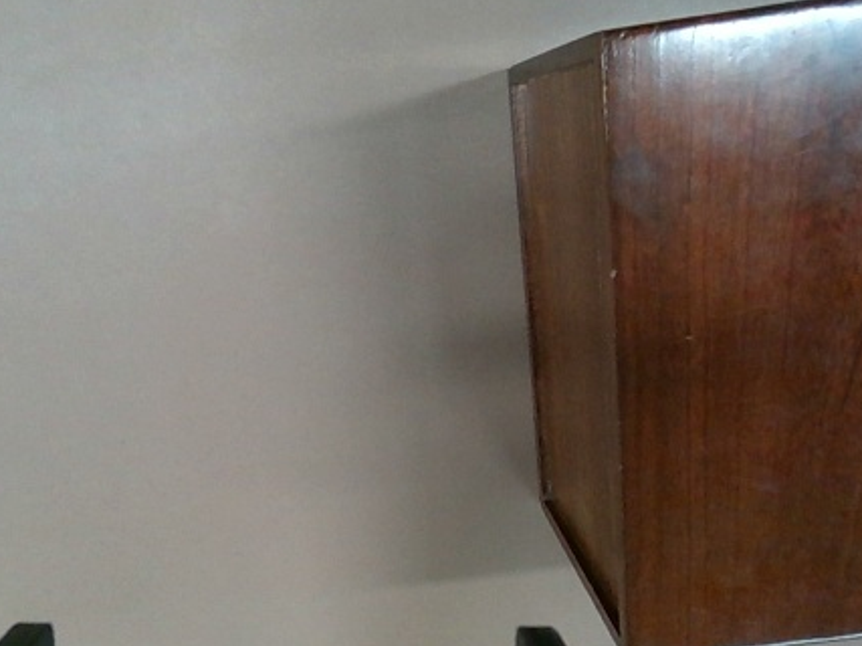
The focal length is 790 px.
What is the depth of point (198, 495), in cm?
66.0
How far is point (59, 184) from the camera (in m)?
0.59
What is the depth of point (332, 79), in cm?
56.6
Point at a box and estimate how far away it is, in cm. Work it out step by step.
Pixel: (772, 321)
Edge pixels: (739, 13), (786, 642)
Apparent size = sqrt((786 - 739)**2 + (642 - 13)**2) = 631 px
True size ~ 34.0 cm
Depth = focal length * true size / apparent size = 790 * 34.0 / 631 = 42.6 cm
